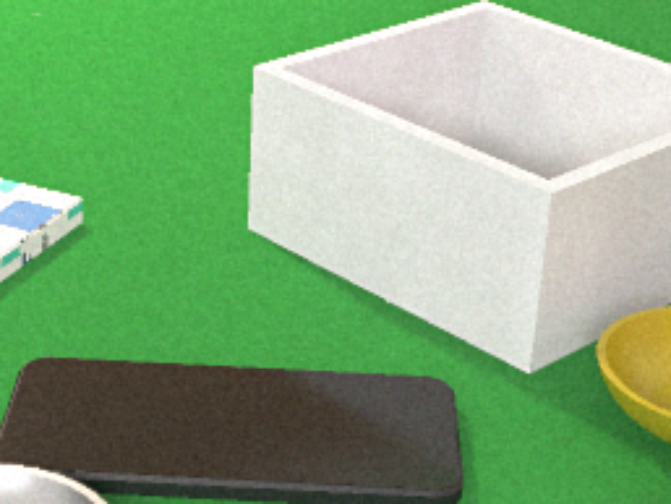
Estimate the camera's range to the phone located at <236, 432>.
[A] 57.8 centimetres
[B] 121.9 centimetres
A
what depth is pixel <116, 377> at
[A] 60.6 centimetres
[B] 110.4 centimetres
A
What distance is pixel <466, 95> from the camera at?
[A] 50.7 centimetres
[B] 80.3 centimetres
B
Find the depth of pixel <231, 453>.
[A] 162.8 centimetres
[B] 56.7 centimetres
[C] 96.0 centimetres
B
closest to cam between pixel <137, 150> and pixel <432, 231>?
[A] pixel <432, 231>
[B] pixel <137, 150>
A
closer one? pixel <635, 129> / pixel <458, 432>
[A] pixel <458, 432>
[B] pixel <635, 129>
A
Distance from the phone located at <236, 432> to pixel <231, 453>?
1.3 centimetres.
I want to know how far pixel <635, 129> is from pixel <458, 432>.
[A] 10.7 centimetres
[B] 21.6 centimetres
B
